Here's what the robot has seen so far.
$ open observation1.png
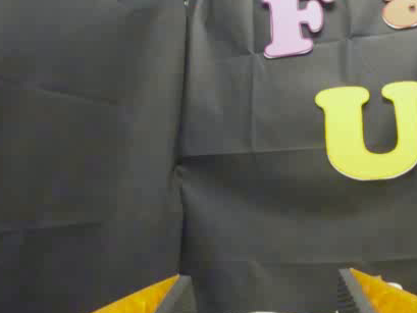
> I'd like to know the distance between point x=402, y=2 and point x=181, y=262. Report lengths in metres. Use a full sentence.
Between point x=402, y=2 and point x=181, y=262, the distance is 1.331 meters.
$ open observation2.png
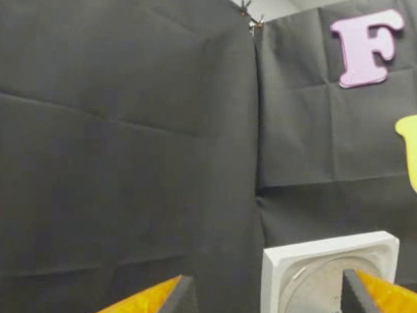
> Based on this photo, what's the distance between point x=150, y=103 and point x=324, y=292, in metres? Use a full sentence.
A string stretched from point x=150, y=103 to point x=324, y=292 would measure 0.705 meters.
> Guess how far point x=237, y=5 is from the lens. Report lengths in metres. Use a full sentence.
The depth of point x=237, y=5 is 1.323 meters.
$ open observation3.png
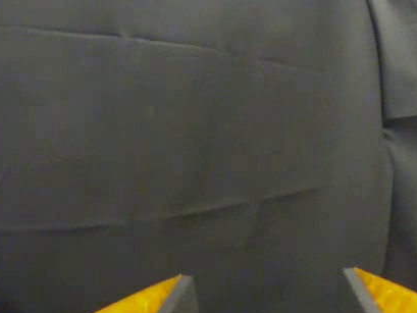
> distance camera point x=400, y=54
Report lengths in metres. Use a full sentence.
Seen from the camera, point x=400, y=54 lies at a depth of 1.020 meters.
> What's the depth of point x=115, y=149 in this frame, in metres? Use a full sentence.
The z-distance from the camera to point x=115, y=149 is 0.605 meters.
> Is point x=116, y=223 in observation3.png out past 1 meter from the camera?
No
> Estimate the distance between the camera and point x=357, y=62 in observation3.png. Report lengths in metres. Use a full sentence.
The image puts point x=357, y=62 in observation3.png at a depth of 1.032 meters.
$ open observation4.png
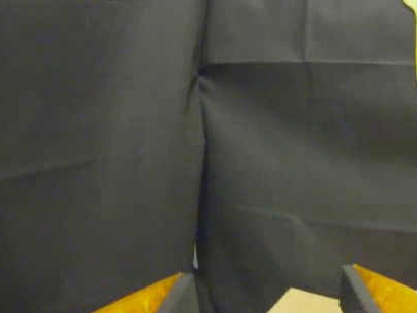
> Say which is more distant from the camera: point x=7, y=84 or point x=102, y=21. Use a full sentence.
Between point x=102, y=21 and point x=7, y=84, the one that lies farther from the camera is point x=102, y=21.
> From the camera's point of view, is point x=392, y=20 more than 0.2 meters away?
Yes
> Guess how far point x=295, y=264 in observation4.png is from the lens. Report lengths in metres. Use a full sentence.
Along the camera's viewing axis, point x=295, y=264 in observation4.png is 0.746 meters out.
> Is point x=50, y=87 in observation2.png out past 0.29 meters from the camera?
Yes
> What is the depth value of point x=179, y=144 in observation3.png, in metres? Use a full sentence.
The distance between the lens and point x=179, y=144 in observation3.png is 0.684 meters.
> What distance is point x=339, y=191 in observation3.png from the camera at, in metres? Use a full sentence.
The scene depth at point x=339, y=191 in observation3.png is 0.964 meters.
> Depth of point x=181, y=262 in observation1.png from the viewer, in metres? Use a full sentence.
Measured from the camera, point x=181, y=262 in observation1.png is 1.136 meters away.
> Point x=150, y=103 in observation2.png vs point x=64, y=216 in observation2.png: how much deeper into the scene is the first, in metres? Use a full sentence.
Along the optical axis, point x=150, y=103 in observation2.png lies beyond point x=64, y=216 in observation2.png by 0.236 meters.
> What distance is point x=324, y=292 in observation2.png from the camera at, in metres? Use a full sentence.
Looking through the camera, point x=324, y=292 in observation2.png is about 0.436 meters away.
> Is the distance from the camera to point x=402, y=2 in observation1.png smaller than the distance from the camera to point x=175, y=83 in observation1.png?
Yes
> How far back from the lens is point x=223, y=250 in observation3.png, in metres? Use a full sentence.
The scene depth at point x=223, y=250 in observation3.png is 0.742 meters.
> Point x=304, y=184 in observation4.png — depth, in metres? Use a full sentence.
Point x=304, y=184 in observation4.png has a depth from the camera of 0.699 meters.
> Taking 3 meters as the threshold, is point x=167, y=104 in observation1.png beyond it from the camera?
No
